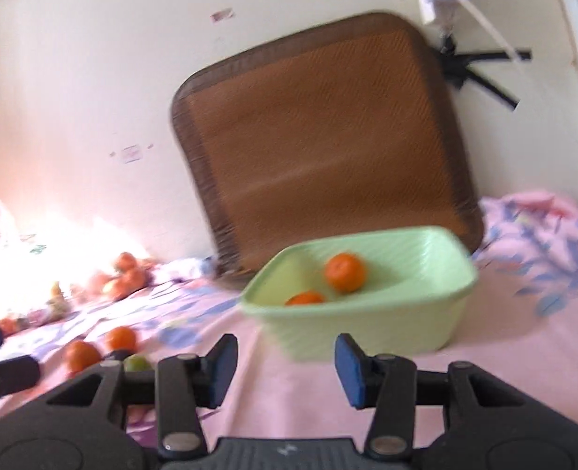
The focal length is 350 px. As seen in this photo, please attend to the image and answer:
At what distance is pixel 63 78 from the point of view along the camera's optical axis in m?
0.496

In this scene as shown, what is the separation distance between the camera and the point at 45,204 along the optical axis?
57.3cm

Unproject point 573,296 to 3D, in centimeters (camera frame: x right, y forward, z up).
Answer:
(25.4, 23.2, -4.9)

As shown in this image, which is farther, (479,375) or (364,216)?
(364,216)

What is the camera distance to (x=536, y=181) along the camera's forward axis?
44.1 centimetres

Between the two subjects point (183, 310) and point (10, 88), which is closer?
point (183, 310)

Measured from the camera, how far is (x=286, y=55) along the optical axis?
43.6 centimetres

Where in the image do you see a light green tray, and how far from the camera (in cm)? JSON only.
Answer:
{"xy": [386, 329], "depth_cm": 21.8}

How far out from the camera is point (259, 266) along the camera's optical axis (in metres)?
0.501

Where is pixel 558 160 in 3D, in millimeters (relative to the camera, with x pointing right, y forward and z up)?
(425, 424, 127)

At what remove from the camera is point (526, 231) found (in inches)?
14.65

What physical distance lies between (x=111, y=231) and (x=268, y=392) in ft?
1.553

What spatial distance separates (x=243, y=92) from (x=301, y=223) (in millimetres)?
202

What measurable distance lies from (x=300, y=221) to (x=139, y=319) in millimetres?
253

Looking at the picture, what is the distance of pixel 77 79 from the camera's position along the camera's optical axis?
1.623 ft

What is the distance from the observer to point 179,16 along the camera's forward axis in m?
0.449

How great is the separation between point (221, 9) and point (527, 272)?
0.529 meters

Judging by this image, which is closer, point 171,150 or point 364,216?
point 364,216
